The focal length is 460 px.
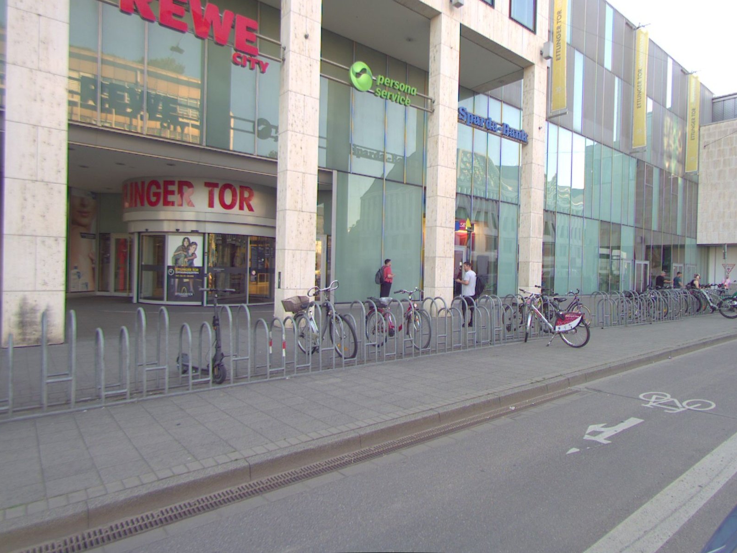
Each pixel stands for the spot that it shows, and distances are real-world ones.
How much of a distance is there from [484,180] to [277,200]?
11.9 metres

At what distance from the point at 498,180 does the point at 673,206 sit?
92.0 ft

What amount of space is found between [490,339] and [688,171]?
1402 inches

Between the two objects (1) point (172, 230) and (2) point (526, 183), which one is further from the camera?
(2) point (526, 183)

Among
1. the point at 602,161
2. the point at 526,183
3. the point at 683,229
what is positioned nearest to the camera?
the point at 526,183

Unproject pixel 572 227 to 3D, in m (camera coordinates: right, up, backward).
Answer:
(11.42, 2.64, -24.98)

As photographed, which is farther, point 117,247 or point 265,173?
point 117,247

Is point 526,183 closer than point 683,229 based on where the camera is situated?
Yes

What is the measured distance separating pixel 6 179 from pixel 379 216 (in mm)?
11019

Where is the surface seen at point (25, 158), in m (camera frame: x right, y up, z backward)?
(-5.79, 1.92, -8.00)

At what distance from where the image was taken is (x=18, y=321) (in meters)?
8.03

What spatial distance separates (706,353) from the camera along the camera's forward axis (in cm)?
841

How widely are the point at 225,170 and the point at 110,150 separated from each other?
3180 millimetres

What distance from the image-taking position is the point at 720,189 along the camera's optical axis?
3652cm

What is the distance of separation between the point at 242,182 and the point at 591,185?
2035cm

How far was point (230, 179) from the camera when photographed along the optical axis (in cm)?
1551

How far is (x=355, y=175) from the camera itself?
16.1 m

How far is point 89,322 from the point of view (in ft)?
35.7

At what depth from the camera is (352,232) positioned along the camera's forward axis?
16090mm

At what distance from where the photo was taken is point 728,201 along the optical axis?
36064mm

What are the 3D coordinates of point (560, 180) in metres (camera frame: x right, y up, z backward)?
(10.41, 5.00, -24.18)

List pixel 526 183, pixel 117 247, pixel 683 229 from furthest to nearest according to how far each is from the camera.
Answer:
1. pixel 683 229
2. pixel 117 247
3. pixel 526 183

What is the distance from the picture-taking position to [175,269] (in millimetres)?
15685
